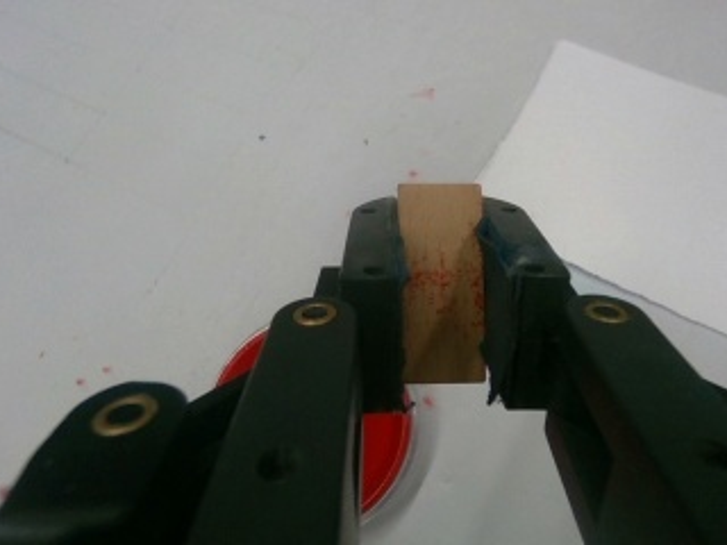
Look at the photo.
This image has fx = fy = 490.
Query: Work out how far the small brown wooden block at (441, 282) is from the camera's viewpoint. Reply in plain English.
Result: The z-distance from the camera to the small brown wooden block at (441, 282) is 10.1 centimetres.
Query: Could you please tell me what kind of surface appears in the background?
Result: A flat, pale surface with small red specks
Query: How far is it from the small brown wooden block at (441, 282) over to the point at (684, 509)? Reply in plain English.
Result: Straight-line distance, the small brown wooden block at (441, 282) to the point at (684, 509): 6.2 centimetres.
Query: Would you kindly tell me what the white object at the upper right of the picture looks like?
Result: A sheet of white paper
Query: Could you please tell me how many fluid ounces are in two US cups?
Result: There are 16 US fluid ounces in two US cups.
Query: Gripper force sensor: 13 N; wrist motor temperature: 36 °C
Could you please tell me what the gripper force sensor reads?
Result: The gripper force sensor reads 13 N.
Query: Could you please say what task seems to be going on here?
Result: Possibly stamping with red ink or paint
